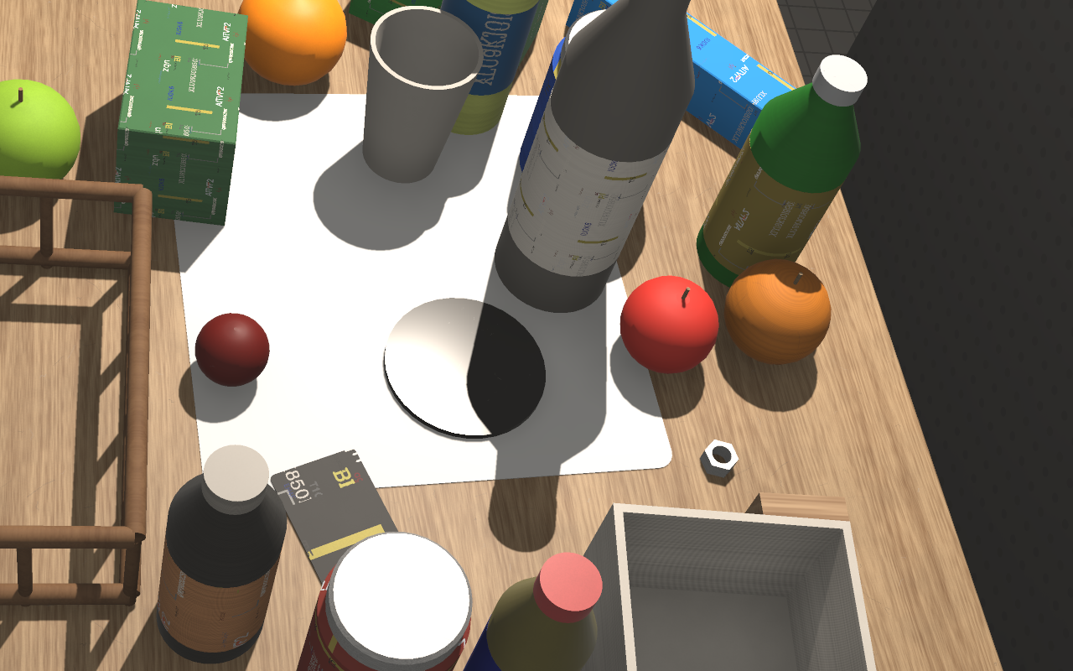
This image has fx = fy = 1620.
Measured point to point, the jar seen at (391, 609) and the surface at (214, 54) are 40.0 cm apart.
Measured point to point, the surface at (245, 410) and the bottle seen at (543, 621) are 27.1 cm apart.
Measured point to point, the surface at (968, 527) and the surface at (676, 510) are 63.0 cm apart.
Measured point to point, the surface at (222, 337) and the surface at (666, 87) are 28.7 cm apart.
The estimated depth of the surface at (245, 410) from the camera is 94.5 cm.
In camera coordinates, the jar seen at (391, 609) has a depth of 76.0 cm.
